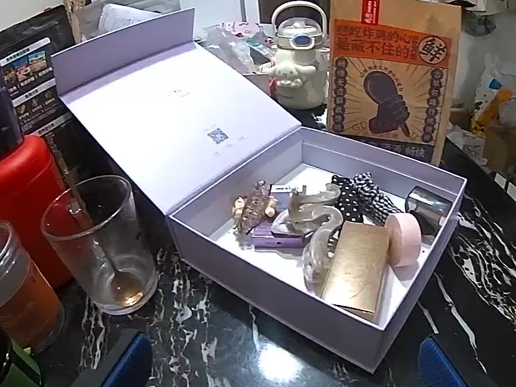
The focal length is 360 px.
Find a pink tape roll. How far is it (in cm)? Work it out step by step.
Pixel: (402, 224)
Opposite edges: (401, 213), (406, 265)
Apparent size = √((406 − 401)² + (265 − 213)²) = 52 px
Physical size ≈ 4.8 cm
Distance = focal length × physical size / apparent size = 360 × 4.8 / 52 = 33.2 cm
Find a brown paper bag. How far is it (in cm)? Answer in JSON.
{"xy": [393, 55], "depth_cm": 36.2}
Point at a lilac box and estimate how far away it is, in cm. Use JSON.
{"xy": [194, 134], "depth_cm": 38.5}
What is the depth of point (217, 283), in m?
0.34
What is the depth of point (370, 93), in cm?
40.1
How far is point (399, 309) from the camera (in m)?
0.24
